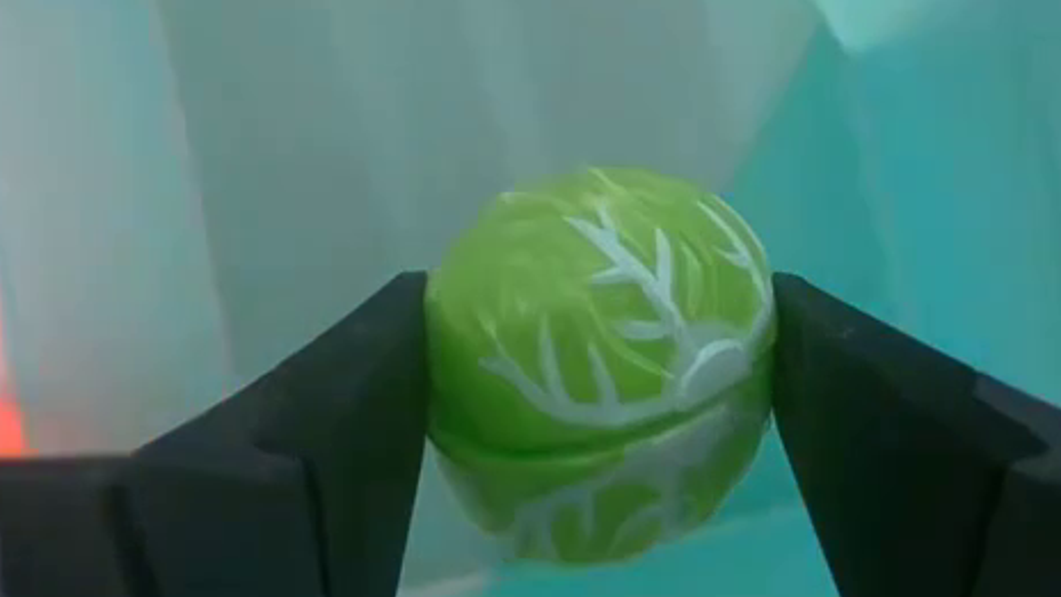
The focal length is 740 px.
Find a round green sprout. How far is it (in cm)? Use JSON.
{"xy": [602, 325], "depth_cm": 8.3}
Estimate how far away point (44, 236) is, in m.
0.185
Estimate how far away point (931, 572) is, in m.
0.062
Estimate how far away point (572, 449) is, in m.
0.084
